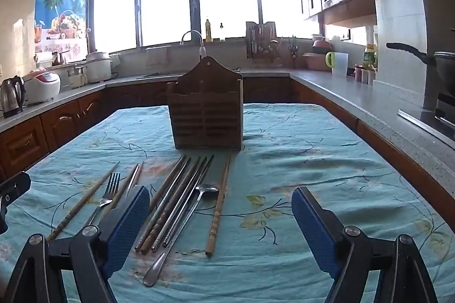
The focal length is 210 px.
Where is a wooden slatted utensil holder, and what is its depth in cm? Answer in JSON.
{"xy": [206, 98], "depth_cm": 39.4}
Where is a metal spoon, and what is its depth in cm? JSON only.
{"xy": [150, 278], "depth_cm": 15.8}
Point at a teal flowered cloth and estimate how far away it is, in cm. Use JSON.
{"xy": [261, 287], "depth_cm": 14.7}
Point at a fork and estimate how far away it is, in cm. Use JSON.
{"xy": [112, 185], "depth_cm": 31.0}
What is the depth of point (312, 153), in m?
0.38
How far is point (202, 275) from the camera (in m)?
0.17
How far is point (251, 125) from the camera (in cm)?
54.4
